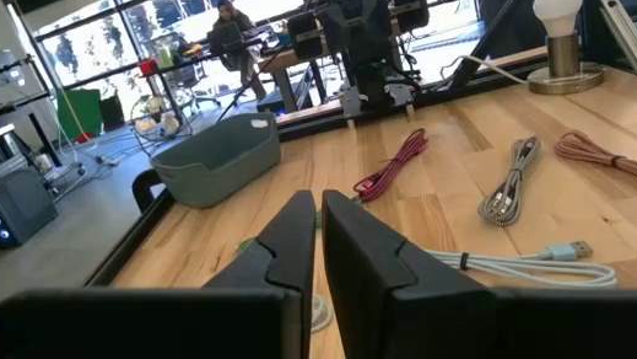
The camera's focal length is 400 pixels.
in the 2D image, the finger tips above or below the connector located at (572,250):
above
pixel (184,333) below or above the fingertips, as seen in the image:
below
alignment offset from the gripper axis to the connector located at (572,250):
right 218 mm and down 130 mm
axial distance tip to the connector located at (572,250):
166 mm
